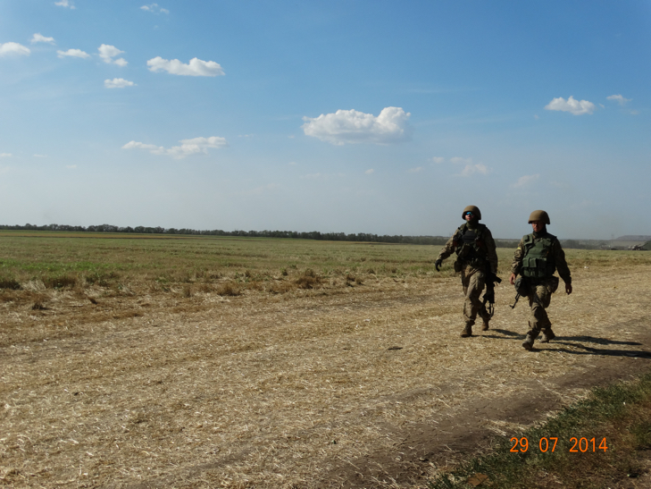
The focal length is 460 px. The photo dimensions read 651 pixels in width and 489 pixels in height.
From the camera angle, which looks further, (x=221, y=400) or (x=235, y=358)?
(x=235, y=358)

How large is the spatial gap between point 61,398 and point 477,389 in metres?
4.78

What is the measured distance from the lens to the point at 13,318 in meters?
9.66

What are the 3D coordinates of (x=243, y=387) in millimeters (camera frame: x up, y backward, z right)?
(-1716, -5477, -987)

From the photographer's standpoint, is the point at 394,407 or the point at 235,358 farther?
the point at 235,358

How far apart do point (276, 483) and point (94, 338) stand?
6318mm

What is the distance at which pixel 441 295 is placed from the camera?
14.2m

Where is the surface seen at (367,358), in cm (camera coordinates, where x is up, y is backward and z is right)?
(-168, -675, 62)

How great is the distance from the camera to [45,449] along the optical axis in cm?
392

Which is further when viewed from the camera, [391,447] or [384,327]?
[384,327]

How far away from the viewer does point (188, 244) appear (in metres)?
59.7

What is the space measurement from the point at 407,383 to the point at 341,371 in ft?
3.13

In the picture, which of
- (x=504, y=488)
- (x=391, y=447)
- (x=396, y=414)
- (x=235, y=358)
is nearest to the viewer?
(x=504, y=488)

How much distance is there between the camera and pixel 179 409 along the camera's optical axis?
4793 millimetres

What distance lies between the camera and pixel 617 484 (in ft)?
10.6

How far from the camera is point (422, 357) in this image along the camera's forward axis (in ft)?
22.1

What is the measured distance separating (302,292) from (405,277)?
6.56m

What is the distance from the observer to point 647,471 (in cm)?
340

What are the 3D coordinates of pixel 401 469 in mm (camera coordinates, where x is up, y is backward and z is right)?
(-1745, -3535, 588)

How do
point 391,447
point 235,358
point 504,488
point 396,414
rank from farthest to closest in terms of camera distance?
point 235,358, point 396,414, point 391,447, point 504,488

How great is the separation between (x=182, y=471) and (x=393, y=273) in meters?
17.6

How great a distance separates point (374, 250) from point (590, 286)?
40.9 metres

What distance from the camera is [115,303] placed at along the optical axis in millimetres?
11781
